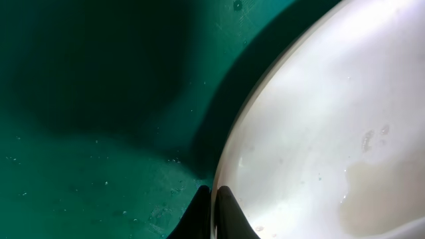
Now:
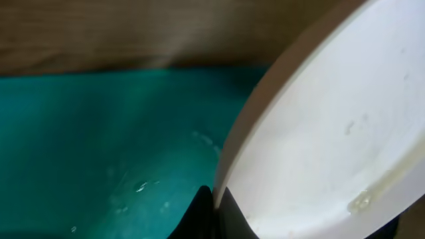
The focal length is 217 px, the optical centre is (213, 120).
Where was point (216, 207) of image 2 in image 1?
on the gripper
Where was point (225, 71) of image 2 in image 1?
out of view
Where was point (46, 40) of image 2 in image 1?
out of view
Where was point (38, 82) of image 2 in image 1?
out of view
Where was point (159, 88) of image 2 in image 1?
out of view
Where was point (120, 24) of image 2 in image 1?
out of view
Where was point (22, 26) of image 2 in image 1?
out of view
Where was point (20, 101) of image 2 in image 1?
out of view
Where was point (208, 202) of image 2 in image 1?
on the gripper
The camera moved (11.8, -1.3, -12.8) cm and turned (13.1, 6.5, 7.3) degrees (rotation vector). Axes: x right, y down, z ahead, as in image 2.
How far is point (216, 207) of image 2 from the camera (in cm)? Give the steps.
Same point in image 1: it moves with the camera, so can't triangulate
Estimated depth ~ 7.5 cm
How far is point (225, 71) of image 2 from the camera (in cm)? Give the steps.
Same point in image 1: out of view, so can't triangulate
Estimated depth ~ 24.3 cm
